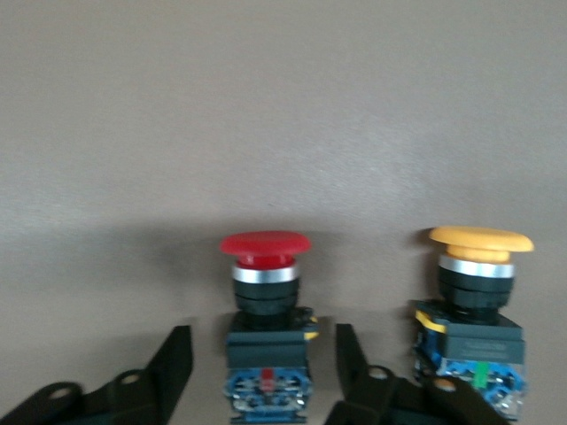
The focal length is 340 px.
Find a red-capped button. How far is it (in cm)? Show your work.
Location: (270, 250)
Opposite edges: (221, 250), (307, 250)
Span in the image = 307 - 221 = 86 px
True span ≈ 3.6 cm
Distance from the camera = focal length × true span / span in the image = 340 × 3.6 / 86 = 14.2 cm
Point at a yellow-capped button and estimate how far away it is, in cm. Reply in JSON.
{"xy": [469, 243], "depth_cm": 14.1}
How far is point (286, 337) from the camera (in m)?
0.139
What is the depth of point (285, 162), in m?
0.165
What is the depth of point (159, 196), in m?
0.165
